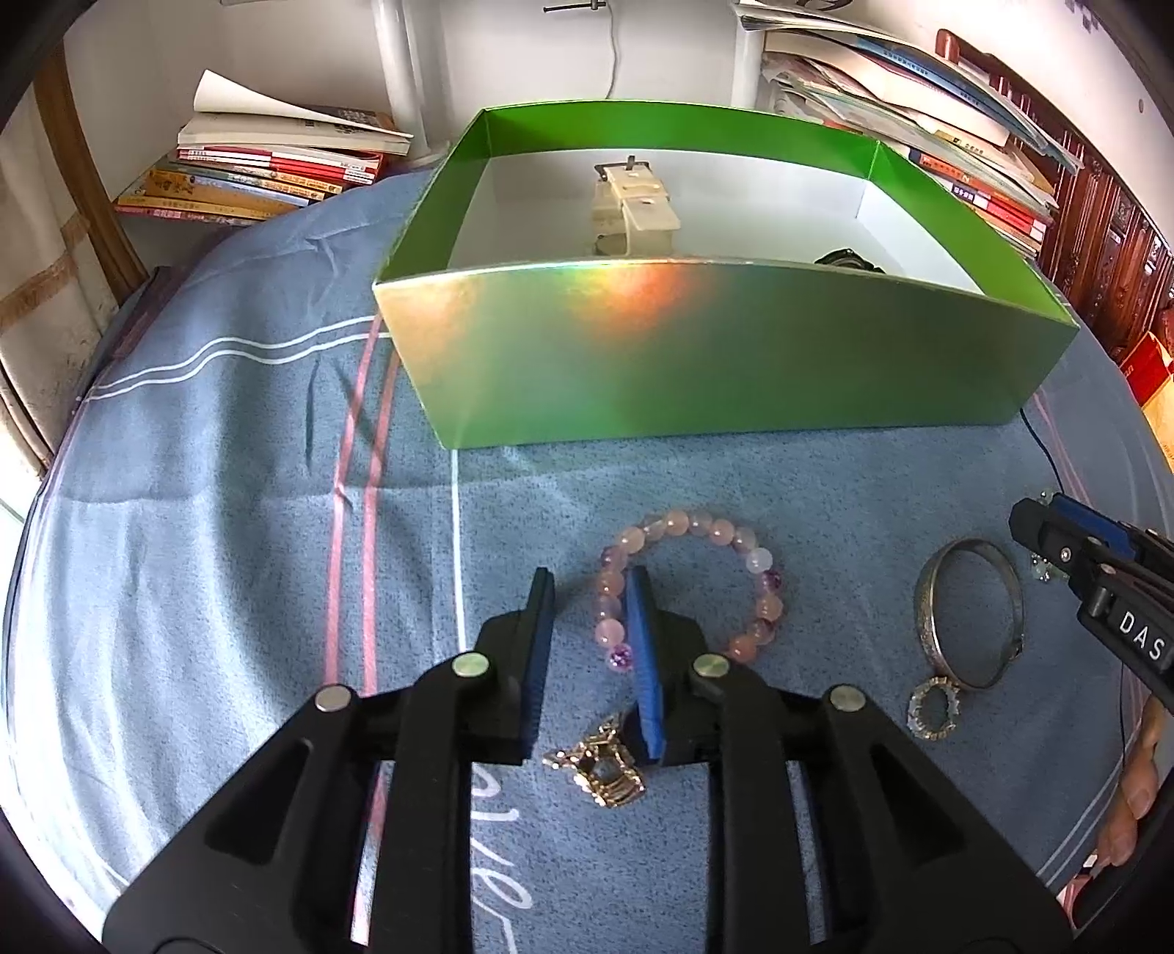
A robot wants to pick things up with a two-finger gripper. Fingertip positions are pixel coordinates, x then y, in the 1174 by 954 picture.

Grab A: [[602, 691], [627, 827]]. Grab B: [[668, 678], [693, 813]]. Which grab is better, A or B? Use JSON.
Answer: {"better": "A", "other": "misses"}

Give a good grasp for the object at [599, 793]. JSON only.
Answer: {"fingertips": [[593, 842], [605, 673]]}

